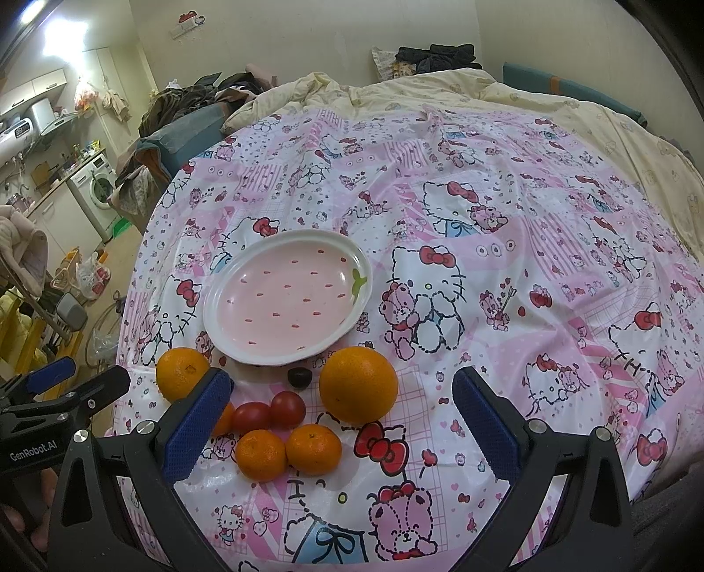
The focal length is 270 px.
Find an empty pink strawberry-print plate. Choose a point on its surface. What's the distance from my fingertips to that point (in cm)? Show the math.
Where the fingertips would meet: pixel (344, 368), depth ≈ 12.9 cm
Empty pink strawberry-print plate: pixel (220, 336), depth ≈ 26.2 cm
Ahead = object depth − fingertip depth = 26.2 − 12.9 = 13.3 cm
Right of the fingertips ≈ -12.8 cm
Down from the fingertips ≈ 0.8 cm
Straight-line distance = √(ahead² + right² + down²) = √(13.3² + (-12.8)² + 0.8²) = 18.5 cm
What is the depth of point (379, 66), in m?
1.108
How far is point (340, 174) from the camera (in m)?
0.473
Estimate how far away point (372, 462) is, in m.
0.171
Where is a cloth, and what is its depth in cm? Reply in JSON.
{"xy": [484, 219], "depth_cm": 32.3}
